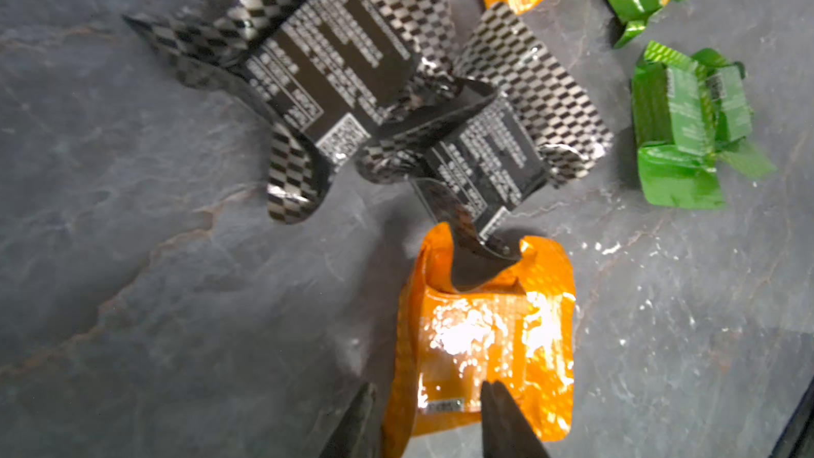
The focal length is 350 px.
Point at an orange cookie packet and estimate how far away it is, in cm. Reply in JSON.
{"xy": [486, 333], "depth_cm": 10.7}
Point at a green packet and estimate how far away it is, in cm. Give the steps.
Location: (692, 112)
Endpoints: (695, 53), (710, 208)
Span in the image = √((710 − 695)² + (208 − 53)²) = 156 px
Actual span ≈ 8.5 cm
Depth = focal length × actual span / span in the image = 350 × 8.5 / 156 = 19.1 cm
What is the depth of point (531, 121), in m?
0.131
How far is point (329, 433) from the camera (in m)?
0.100
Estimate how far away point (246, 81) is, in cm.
8.1
